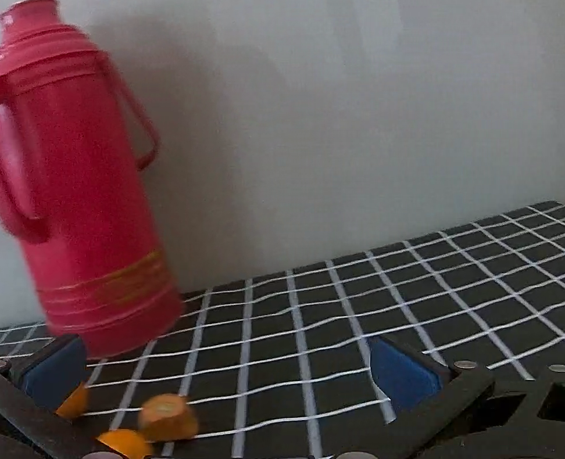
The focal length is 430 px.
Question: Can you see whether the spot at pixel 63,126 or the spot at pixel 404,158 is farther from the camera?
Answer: the spot at pixel 404,158

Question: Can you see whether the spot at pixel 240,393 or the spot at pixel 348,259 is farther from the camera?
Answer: the spot at pixel 348,259

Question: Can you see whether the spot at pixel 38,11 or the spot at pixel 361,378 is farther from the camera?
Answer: the spot at pixel 38,11

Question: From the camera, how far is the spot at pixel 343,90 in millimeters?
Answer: 478 mm

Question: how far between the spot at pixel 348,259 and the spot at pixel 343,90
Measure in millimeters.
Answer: 192 mm

